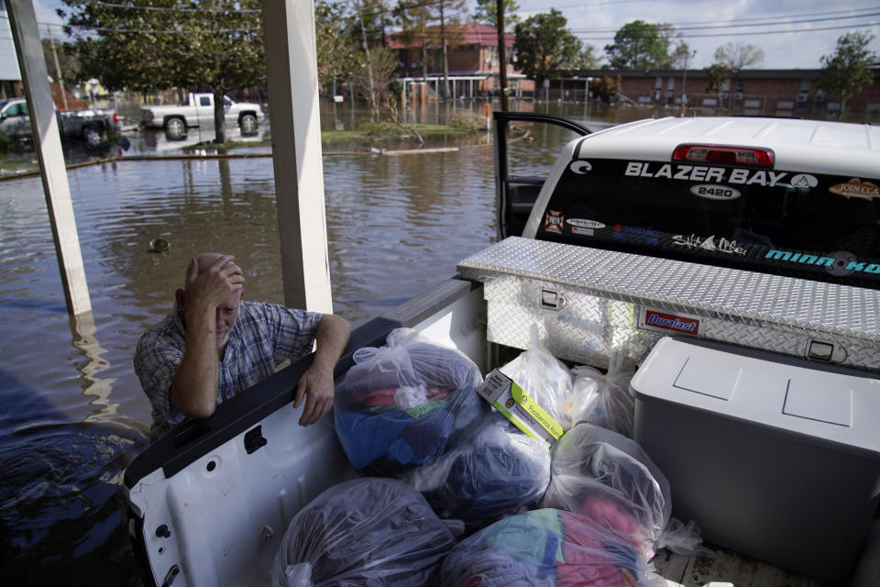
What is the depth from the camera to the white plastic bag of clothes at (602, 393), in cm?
259.4
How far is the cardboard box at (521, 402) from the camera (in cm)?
227.9
